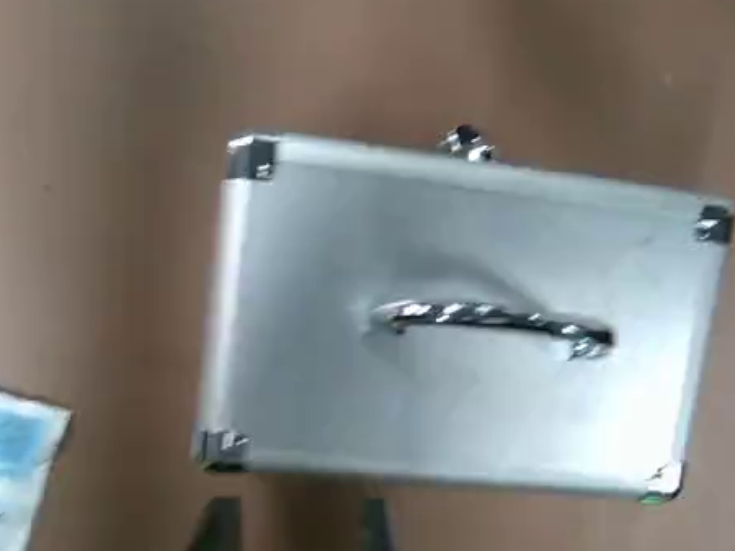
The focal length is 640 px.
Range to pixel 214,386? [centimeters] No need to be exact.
Approximately 28 cm
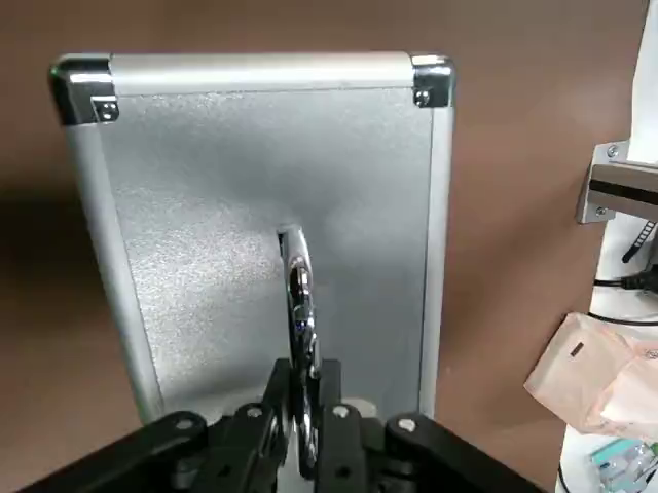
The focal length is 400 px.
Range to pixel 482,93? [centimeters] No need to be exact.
Approximately 33 cm
